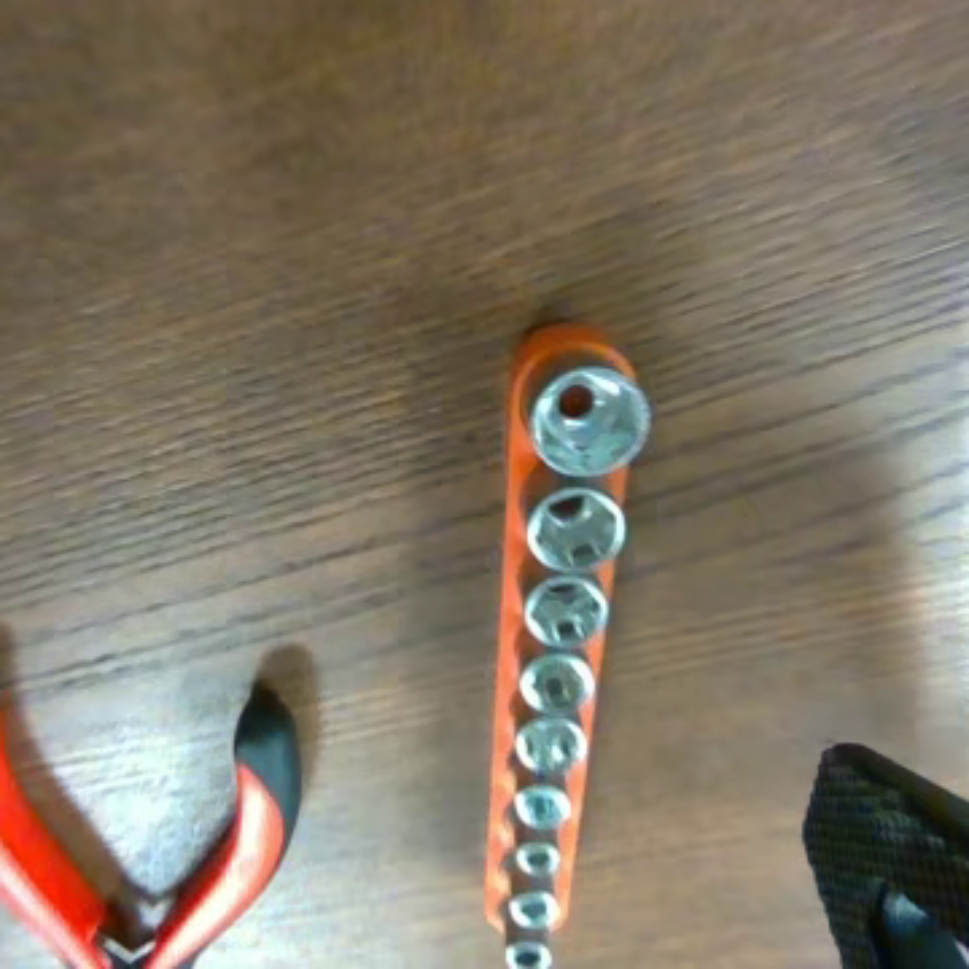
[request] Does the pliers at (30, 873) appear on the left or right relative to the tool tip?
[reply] Left, judging by the image.
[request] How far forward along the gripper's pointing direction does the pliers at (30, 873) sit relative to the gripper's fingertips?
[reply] 5.5 cm in the pointing direction.
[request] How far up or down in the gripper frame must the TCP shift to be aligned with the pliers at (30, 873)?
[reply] Should be 7.9 cm down.
